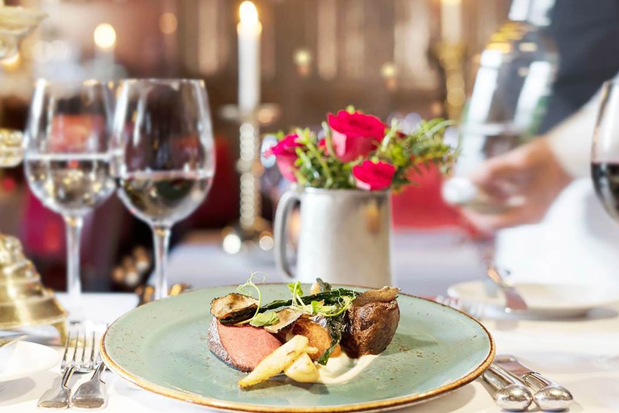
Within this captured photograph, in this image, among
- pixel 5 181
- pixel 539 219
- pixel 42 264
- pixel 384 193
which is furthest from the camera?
pixel 5 181

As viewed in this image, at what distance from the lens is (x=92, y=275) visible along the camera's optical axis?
2.72 meters

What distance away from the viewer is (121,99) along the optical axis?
2.73 feet

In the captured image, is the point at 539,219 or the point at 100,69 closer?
the point at 539,219

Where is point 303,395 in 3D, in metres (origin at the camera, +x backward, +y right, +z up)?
(-0.51, 0.00, -0.13)

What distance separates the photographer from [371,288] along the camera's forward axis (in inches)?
28.4

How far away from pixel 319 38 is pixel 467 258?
116 inches

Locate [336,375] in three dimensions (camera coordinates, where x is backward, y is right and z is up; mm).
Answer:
(-555, 21, -131)

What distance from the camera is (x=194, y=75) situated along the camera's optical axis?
4660mm

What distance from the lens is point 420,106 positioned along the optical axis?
182 inches

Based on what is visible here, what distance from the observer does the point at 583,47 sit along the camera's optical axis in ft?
7.23

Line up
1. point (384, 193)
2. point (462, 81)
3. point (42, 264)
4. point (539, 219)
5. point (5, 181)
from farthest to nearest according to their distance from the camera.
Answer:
point (462, 81), point (5, 181), point (42, 264), point (539, 219), point (384, 193)

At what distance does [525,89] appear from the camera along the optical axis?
3.73 feet

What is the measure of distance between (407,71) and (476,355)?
13.7 ft

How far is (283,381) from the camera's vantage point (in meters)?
0.54

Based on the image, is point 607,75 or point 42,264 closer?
point 607,75

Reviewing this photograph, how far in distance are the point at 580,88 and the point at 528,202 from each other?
28.4 inches

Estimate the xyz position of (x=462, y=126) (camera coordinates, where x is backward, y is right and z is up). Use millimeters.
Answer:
(-1040, 222, 116)

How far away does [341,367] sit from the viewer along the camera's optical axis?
0.57 metres

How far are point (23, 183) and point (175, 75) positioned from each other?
4.18ft

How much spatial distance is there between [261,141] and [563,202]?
1.73 meters

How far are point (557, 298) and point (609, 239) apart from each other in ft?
3.21
